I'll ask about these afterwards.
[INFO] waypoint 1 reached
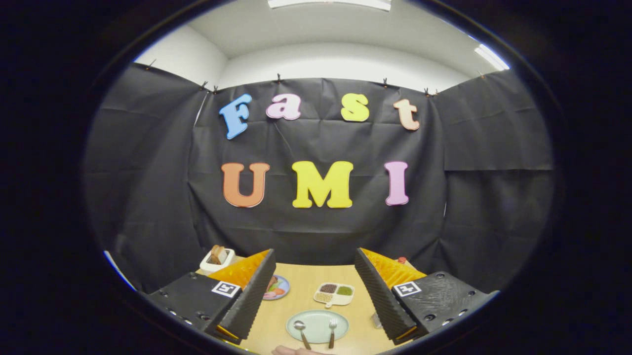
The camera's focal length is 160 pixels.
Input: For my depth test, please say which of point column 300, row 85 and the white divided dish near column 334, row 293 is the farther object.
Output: point column 300, row 85
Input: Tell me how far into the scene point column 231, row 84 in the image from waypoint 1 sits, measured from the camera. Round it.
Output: 88 cm
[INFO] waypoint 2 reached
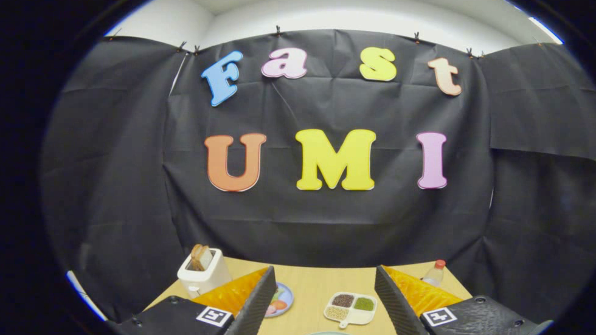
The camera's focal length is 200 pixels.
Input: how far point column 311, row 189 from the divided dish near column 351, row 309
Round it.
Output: 57 cm
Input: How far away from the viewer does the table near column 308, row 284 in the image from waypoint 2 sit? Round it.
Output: 61 cm
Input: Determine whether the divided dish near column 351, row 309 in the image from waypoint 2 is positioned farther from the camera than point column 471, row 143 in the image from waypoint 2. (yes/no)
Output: no
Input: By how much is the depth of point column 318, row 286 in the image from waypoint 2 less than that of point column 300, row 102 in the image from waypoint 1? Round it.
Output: 28 cm
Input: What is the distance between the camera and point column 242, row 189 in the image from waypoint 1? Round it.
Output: 84 cm
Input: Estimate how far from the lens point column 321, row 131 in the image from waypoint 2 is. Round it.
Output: 83 cm
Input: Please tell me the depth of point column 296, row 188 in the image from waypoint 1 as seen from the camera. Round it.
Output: 88 cm
